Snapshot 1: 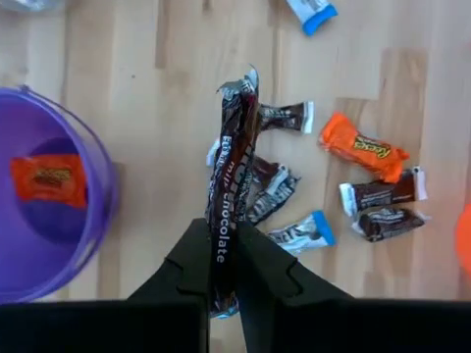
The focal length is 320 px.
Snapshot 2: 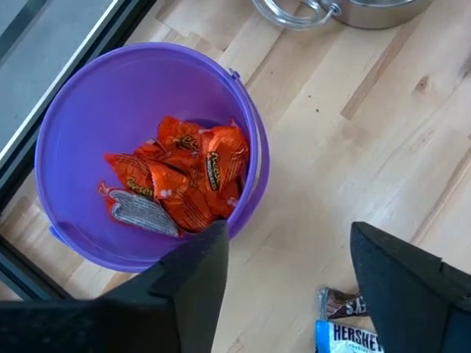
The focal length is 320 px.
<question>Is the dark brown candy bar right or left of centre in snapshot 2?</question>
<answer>right</answer>
